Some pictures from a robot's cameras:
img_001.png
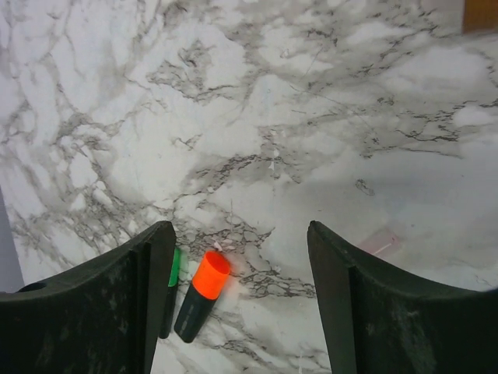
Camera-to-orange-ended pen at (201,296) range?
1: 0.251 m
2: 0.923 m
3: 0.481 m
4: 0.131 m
1
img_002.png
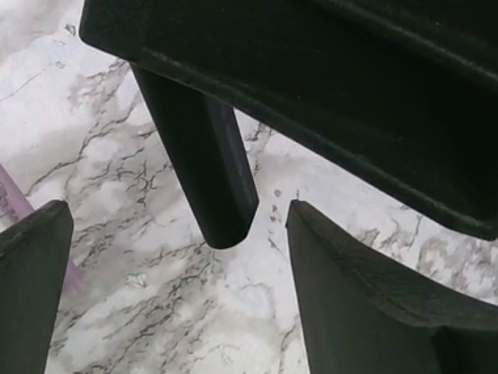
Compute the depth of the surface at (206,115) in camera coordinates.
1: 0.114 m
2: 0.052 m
1
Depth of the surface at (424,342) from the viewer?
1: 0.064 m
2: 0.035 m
1
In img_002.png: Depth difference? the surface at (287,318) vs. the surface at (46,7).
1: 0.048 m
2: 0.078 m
1
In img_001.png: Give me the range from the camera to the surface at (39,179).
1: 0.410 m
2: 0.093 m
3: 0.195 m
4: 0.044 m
1
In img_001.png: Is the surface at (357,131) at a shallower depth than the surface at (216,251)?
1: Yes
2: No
1
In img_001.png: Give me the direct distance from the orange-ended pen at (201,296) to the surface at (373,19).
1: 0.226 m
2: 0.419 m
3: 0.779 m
1
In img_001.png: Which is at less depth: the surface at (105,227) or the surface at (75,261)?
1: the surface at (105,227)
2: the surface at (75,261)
1
